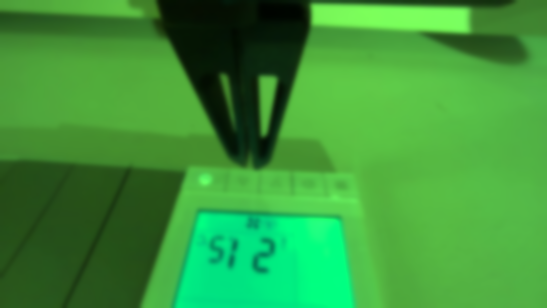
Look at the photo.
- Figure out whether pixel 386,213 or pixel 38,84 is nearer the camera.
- pixel 386,213
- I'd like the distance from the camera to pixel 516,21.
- approximately 254 mm
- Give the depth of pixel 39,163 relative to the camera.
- approximately 141 mm
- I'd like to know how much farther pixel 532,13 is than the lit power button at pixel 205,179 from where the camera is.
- approximately 113 mm
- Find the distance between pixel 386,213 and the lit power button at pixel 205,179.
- approximately 97 mm
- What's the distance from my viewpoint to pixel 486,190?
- approximately 161 mm
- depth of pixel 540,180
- approximately 169 mm
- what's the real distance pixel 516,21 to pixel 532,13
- approximately 12 mm
